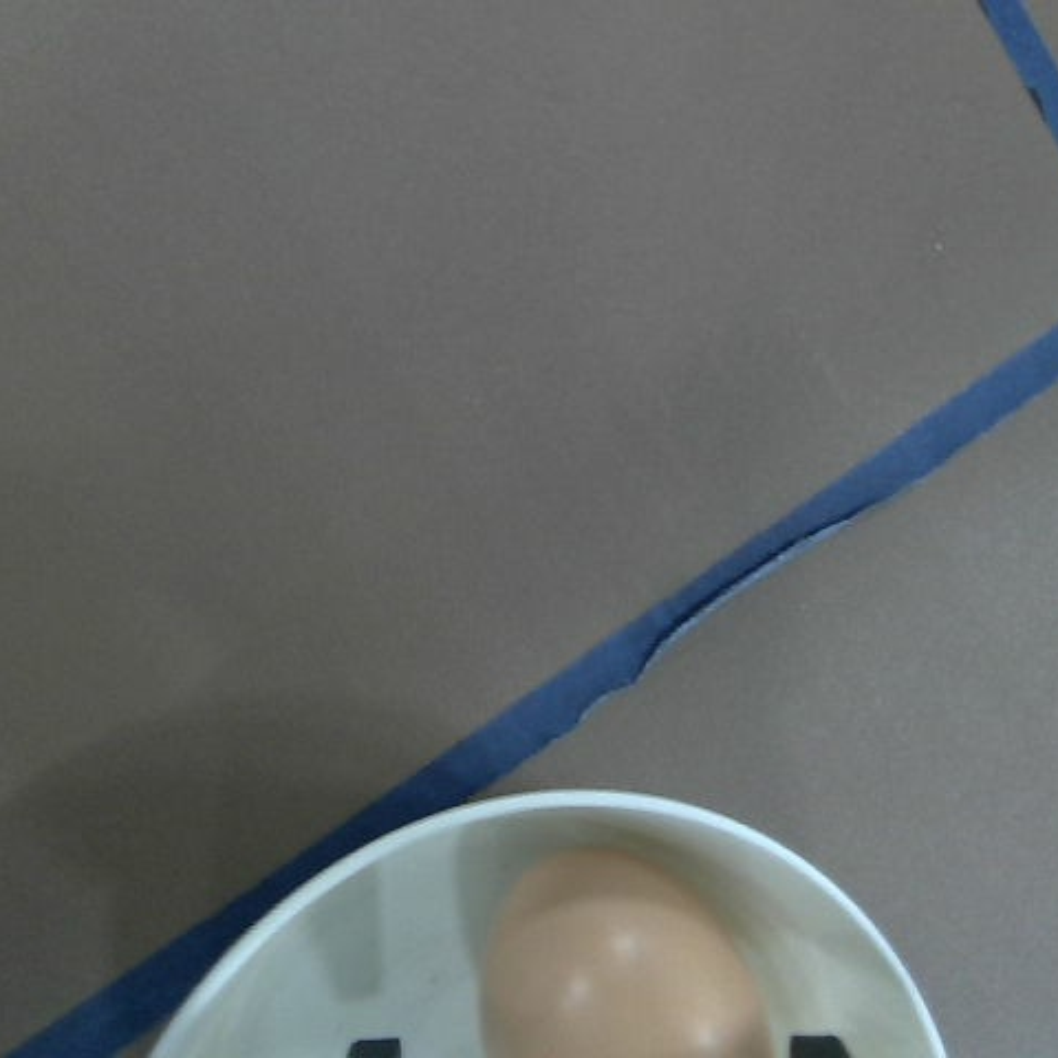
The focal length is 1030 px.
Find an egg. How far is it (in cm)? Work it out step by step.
Position in the image: (607, 964)
Opposite edges: (486, 953), (737, 953)
Apparent size = 737 - 486 = 251 px
True size ~ 4.1 cm
Distance from the camera = focal length * true size / apparent size = 1030 * 4.1 / 251 = 16.8 cm
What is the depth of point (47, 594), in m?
0.17
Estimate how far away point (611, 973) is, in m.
0.16
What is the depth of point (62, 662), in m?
0.17
